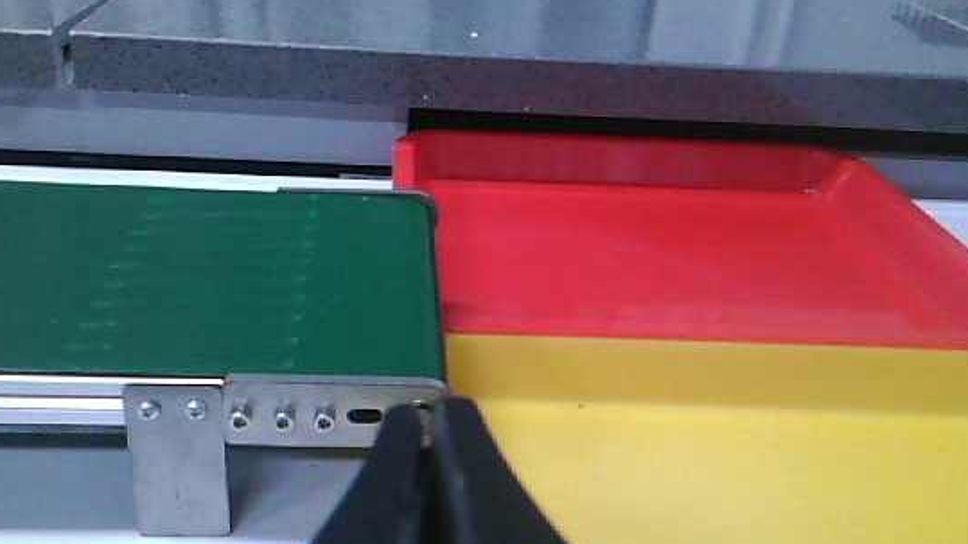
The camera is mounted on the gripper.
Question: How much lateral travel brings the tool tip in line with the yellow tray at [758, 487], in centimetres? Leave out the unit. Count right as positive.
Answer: 13.1

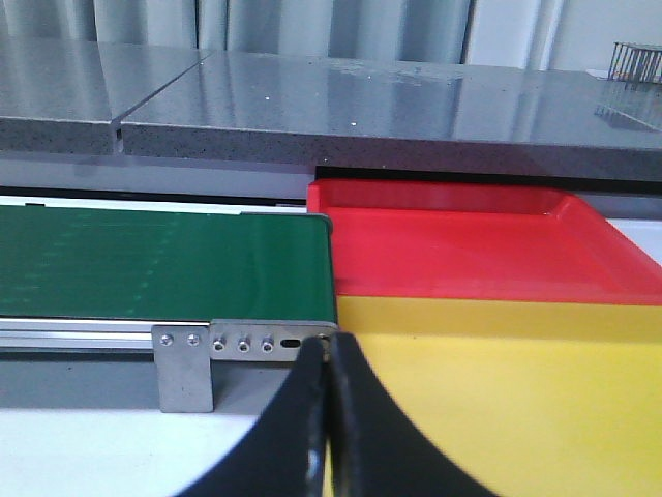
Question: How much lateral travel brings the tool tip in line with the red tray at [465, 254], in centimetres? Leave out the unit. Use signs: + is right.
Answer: 14.0

